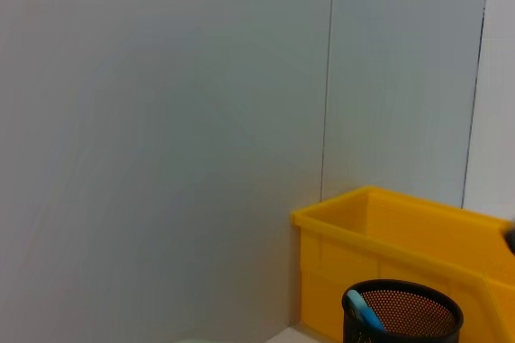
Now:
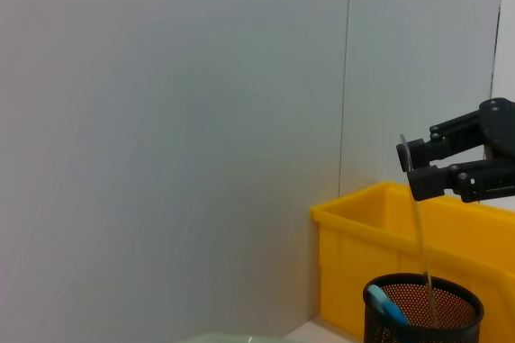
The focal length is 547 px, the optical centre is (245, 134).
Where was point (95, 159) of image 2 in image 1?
[68, 162]
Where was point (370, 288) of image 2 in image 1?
[349, 294]
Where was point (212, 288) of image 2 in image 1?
[190, 294]
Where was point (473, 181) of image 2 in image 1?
moved
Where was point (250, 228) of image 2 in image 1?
[230, 232]
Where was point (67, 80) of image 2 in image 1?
[40, 80]
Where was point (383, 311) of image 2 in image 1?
[362, 319]
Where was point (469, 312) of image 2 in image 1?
[449, 320]
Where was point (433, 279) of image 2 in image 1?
[413, 285]
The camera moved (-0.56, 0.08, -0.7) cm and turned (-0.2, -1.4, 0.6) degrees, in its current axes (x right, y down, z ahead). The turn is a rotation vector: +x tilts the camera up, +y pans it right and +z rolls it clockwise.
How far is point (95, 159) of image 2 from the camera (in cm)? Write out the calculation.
In image 1: (68, 162)
Lens distortion: small
With the camera's turn undone = (68, 162) rotated by (0.2, 1.4, -0.6) degrees = (83, 162)
Parallax in x = 83 - 95 = -12 px
Pixels from centre = 83 - 245 = -162 px
Depth = (focal length * move right - pixels from centre * move ahead) / parallax = (547 * (-0.56) - (-162) * (-0.7)) / (-12) = (-306.32 - 113.4) / (-12) = -419.72 / (-12) = 35.0 cm
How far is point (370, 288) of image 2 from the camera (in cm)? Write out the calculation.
In image 1: (349, 294)
Lens distortion: small
With the camera's turn undone = (349, 294) rotated by (0.2, 1.4, -0.6) degrees = (364, 292)
Parallax in x = 364 - 370 = -6 px, too small to triangulate
Depth ≈ 40.6 cm
